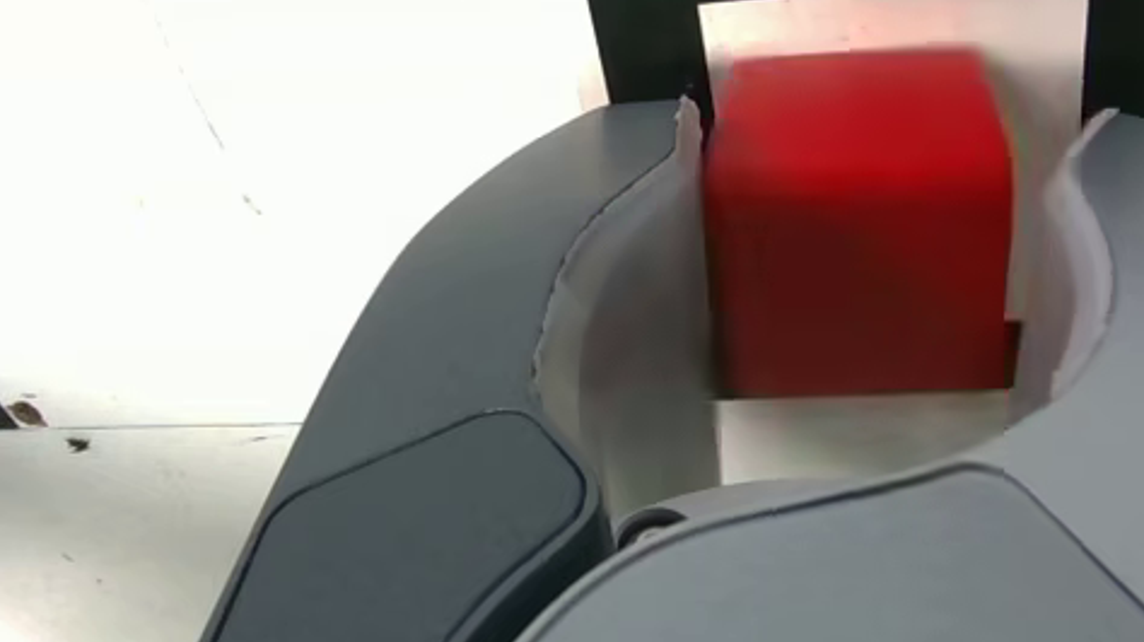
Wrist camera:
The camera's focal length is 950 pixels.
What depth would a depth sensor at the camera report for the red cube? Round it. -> 12 centimeters
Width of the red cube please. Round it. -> 4 centimeters
